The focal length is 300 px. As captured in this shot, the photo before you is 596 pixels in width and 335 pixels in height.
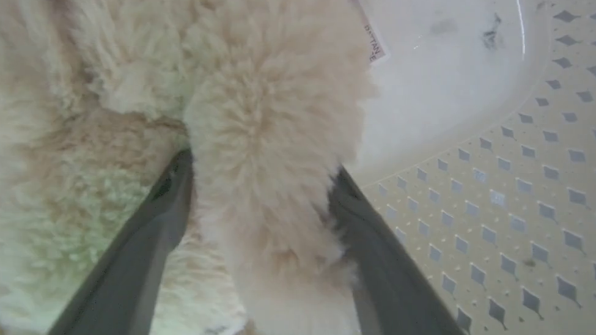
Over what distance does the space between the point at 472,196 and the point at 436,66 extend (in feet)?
0.246

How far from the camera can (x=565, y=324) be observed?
0.119 meters

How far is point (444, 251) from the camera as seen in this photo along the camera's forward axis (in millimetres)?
164

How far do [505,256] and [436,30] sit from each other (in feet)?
0.386

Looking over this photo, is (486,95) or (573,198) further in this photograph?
(486,95)

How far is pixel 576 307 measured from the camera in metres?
0.120

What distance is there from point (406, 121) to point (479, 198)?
0.192 ft

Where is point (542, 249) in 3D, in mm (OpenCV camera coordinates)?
(103, 34, 138)

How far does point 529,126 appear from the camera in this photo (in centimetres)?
16.9

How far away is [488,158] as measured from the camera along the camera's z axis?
0.178 metres

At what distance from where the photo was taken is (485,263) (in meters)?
0.149

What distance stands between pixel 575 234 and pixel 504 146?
5.7 centimetres

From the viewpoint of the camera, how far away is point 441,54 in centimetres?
17.3

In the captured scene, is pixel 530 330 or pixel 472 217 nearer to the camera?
pixel 530 330

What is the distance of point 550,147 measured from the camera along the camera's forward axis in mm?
157

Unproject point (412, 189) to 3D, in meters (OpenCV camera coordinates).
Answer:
(0.070, 0.013, 0.198)
